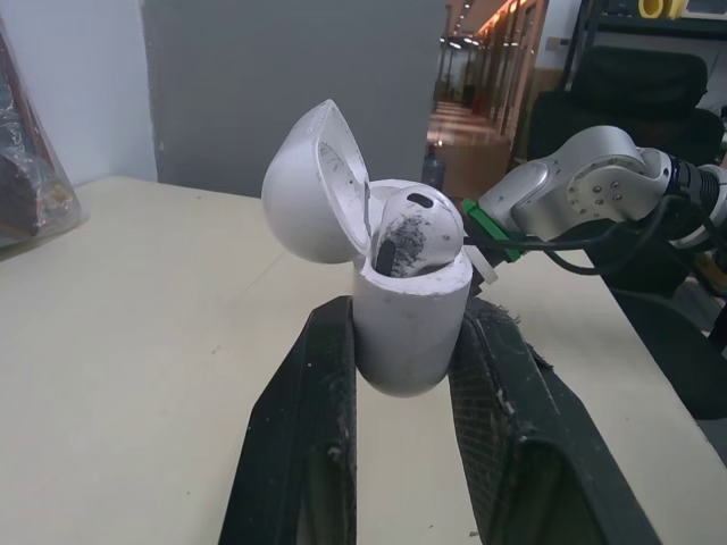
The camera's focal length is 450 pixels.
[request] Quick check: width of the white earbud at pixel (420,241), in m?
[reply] 0.014 m
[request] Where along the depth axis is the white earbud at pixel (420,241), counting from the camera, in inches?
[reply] 2.8 in
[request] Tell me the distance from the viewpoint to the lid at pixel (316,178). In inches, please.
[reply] 2.7 in
